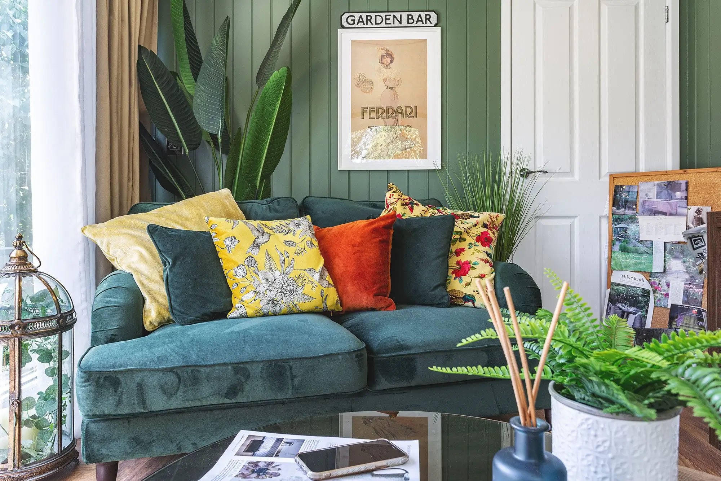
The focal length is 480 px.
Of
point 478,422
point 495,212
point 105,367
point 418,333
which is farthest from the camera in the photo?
point 495,212

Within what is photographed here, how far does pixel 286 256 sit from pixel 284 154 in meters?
1.26

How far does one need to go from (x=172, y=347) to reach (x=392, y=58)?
2207 millimetres

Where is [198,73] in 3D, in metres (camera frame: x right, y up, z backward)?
(-0.85, 0.88, -2.54)

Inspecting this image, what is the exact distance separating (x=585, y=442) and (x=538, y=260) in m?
2.54

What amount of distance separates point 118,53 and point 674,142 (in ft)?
10.3

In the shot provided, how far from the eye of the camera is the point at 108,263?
7.06 ft

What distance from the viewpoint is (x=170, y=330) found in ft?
5.18

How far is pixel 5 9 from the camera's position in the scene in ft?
5.69

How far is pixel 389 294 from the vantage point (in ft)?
6.67

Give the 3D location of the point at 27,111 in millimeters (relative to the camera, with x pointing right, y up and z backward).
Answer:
(-1270, 492, -1834)

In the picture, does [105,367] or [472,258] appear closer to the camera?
[105,367]

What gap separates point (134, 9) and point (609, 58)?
2.71 m

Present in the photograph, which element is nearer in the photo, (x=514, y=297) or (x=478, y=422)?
(x=478, y=422)

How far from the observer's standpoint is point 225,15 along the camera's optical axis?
291 cm

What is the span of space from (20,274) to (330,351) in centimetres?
100

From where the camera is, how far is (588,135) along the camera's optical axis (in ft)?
9.68

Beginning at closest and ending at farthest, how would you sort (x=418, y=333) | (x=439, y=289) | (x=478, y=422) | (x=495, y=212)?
(x=478, y=422) → (x=418, y=333) → (x=439, y=289) → (x=495, y=212)

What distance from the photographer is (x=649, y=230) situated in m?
2.73

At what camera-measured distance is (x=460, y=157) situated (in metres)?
2.98

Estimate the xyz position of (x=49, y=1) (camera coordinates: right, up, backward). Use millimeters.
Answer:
(-1187, 912, -1835)

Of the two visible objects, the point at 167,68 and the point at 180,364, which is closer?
the point at 180,364

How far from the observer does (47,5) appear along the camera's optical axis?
1826mm
